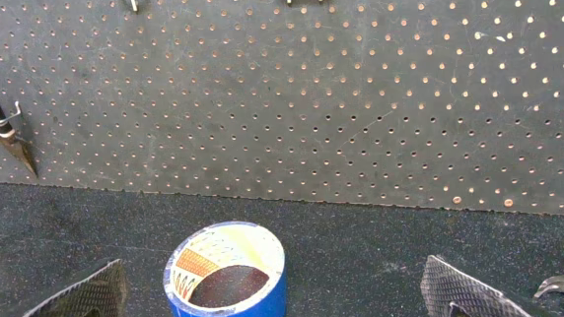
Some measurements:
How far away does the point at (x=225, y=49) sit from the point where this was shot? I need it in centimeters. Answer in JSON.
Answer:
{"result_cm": 32.6}
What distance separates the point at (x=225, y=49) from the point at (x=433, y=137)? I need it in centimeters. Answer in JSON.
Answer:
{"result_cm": 22.8}
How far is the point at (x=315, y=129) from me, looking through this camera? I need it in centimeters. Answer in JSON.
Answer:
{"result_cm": 34.5}
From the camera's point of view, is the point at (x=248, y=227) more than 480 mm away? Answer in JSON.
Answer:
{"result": false}
